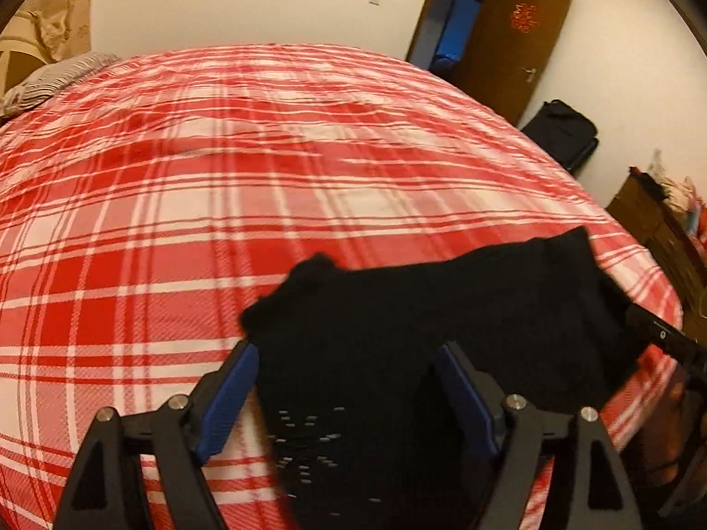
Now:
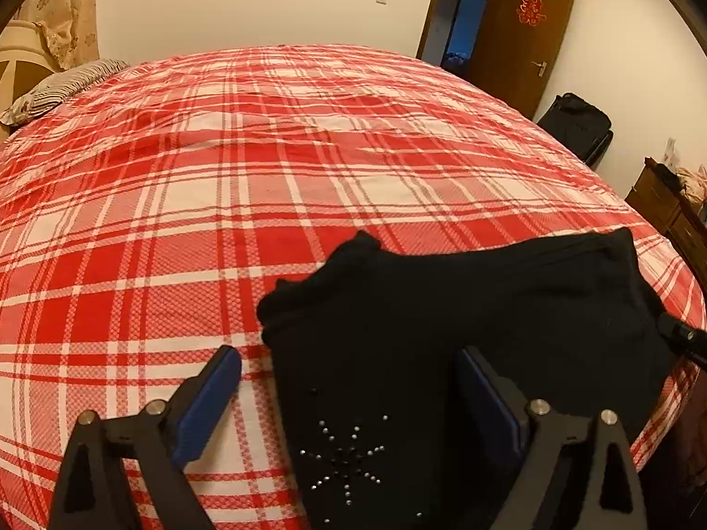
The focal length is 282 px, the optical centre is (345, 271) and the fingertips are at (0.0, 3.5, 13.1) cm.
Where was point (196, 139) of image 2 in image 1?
[188, 146]
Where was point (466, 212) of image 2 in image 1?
[442, 224]
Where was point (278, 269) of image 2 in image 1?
[267, 279]
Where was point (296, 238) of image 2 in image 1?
[283, 249]
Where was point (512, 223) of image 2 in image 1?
[485, 234]
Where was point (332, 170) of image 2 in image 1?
[317, 182]
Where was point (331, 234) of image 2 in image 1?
[315, 246]
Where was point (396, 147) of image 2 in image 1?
[379, 158]
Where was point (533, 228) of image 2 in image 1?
[505, 240]
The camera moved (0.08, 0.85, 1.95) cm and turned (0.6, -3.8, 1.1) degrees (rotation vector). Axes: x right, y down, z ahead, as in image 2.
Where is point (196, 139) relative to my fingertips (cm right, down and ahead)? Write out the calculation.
Match in image 1: (188, 146)
Lens distortion: too large to triangulate
Depth: about 23.8 cm
Right of the camera: about -15.4 cm
Down from the camera: about -13.6 cm
Offset = (right, down, depth) - fingertips = (-15.4, -13.6, 23.8) - (0.0, 3.5, 13.1) = (-15.4, -17.1, 10.7) cm
Would the fingertips close on that exact spot? no
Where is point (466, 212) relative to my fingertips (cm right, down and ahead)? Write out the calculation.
Match in image 1: (442, 224)
Lens distortion: too large to triangulate
Depth: about 23.2 cm
Right of the camera: about 10.9 cm
Down from the camera: about -5.2 cm
Offset = (right, down, depth) - fingertips = (10.9, -5.2, 23.2) - (0.0, 3.5, 13.1) = (10.9, -8.7, 10.1) cm
Would the fingertips close on that exact spot? no
